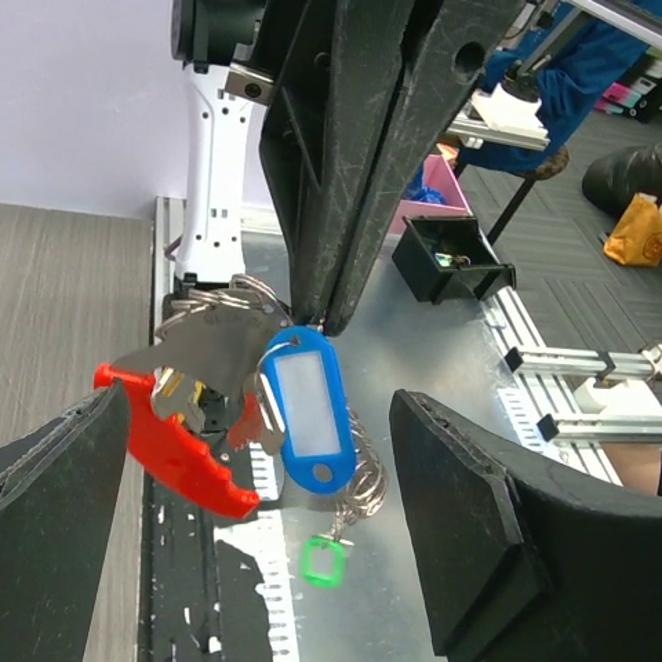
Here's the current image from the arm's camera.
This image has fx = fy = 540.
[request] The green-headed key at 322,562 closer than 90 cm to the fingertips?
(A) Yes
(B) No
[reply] A
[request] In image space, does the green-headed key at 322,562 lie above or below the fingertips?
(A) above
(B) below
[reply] B
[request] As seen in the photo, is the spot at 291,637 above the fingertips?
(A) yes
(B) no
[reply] B
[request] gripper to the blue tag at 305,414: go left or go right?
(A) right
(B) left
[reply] A
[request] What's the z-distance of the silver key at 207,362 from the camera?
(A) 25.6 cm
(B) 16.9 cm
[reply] B
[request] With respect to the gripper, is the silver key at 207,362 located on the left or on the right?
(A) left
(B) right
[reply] A
